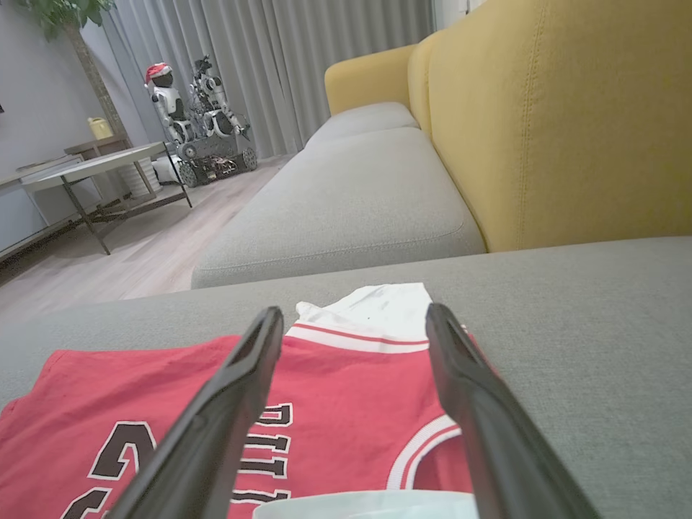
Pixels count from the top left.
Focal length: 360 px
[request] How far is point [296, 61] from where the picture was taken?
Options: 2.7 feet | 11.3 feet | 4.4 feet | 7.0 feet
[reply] 11.3 feet
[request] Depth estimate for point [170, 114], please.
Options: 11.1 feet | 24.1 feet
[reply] 11.1 feet
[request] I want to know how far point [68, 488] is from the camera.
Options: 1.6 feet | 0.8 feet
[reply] 0.8 feet
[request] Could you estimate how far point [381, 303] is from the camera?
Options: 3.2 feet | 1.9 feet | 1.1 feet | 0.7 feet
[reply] 1.1 feet
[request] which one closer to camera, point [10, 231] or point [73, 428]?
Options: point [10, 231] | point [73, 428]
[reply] point [73, 428]
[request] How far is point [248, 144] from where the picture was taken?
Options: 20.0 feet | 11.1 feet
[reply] 11.1 feet
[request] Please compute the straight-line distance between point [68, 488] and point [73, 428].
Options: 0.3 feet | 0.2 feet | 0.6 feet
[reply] 0.2 feet
